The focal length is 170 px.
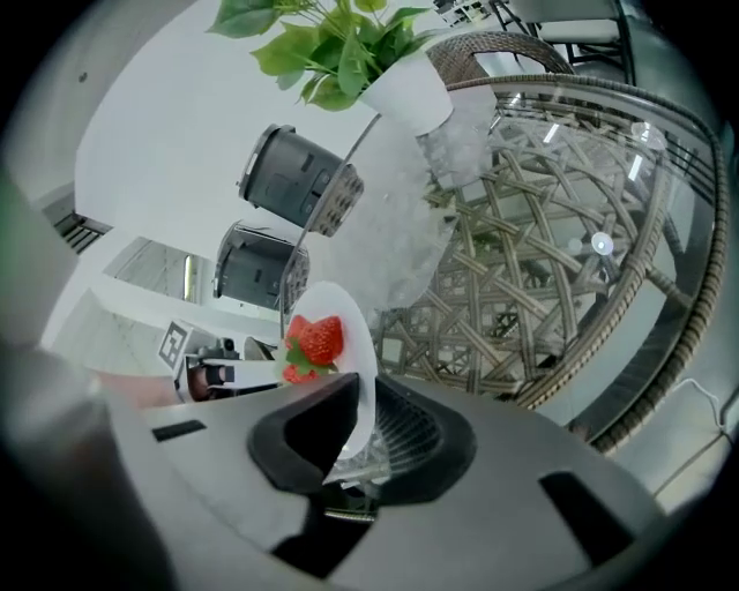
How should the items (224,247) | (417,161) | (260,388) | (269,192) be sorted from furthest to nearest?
(224,247) > (269,192) > (417,161) > (260,388)

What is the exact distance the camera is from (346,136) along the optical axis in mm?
1062

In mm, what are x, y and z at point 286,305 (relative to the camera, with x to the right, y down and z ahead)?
(-227, 36, 463)

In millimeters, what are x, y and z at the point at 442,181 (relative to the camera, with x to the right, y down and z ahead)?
(79, -118, 160)

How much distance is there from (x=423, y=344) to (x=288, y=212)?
130.2cm

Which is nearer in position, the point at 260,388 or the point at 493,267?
the point at 493,267

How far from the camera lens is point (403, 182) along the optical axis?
0.692ft

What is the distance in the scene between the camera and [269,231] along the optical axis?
149.3cm

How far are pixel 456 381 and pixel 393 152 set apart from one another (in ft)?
1.095

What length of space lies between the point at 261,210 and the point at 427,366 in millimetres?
1858

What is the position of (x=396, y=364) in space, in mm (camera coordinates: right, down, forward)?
(26, 67, 155)

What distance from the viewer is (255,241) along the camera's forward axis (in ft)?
4.089

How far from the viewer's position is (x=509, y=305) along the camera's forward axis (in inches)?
3.76

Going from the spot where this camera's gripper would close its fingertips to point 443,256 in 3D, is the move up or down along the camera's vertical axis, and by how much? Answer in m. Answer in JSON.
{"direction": "up", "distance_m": 0.084}

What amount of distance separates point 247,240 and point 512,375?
5.212 ft

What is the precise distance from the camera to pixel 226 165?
1023 mm

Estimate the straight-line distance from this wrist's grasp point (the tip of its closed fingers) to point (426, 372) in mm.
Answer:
60

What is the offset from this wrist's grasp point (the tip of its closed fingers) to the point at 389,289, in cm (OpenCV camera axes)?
(3.0, -5.7, 8.1)

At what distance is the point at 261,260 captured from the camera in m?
1.252

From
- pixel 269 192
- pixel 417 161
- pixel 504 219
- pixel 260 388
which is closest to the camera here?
pixel 504 219

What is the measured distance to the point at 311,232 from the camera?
472 millimetres

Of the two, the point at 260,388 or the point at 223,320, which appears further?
the point at 223,320

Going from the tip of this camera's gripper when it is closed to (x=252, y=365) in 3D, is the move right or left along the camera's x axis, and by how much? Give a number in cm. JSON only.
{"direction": "left", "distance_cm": 12.1}

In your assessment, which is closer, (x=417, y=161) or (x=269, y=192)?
(x=417, y=161)

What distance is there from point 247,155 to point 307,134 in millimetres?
540

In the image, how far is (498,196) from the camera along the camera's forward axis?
0.368 ft

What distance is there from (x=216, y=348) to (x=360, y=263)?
0.232 metres
